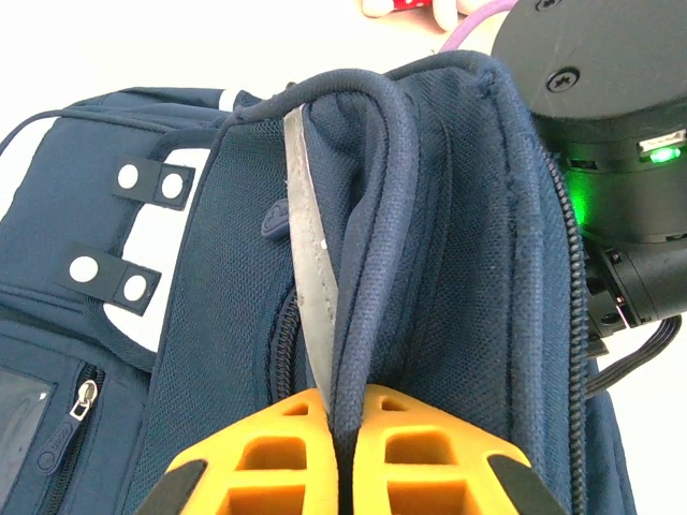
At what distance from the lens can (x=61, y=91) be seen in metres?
0.387

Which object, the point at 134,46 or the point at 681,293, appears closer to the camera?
the point at 681,293

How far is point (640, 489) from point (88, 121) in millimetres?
457

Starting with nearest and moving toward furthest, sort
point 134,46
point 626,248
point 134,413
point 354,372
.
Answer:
point 354,372 < point 626,248 < point 134,413 < point 134,46

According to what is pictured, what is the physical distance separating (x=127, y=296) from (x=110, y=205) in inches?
2.43

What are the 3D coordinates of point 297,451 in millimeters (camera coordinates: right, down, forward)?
(-7, 33, 71)

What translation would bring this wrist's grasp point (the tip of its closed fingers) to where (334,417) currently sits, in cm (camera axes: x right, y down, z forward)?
(-0.3, -0.6, -1.9)

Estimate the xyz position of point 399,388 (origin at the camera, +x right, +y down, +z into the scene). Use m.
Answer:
(0.014, 0.030, 0.095)

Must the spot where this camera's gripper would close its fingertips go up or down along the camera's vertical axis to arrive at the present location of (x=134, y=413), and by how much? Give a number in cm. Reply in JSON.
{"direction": "down", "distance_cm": 4.7}

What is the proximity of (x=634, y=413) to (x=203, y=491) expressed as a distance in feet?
1.213

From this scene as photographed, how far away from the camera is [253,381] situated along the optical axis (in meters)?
0.128

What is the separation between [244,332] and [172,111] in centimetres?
19.9

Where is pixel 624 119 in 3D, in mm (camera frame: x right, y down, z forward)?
(53, -26, 78)

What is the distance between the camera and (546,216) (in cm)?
8.1

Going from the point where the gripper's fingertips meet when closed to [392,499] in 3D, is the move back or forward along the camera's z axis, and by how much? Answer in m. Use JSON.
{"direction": "back", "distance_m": 0.035}

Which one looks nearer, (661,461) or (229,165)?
(229,165)

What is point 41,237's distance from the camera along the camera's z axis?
0.798 feet

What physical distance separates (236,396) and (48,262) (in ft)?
0.576

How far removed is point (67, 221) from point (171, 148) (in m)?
0.075

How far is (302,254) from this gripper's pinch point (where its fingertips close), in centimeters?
3.7

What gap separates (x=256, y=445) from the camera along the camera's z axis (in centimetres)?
7.0

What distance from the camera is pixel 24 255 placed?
0.239 metres

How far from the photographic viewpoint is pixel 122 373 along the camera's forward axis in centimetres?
22.5

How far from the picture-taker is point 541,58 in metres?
0.093

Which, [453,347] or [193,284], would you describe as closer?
[453,347]

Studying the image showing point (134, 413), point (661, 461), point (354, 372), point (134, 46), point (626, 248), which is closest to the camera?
point (354, 372)

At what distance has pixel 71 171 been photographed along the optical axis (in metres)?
0.261
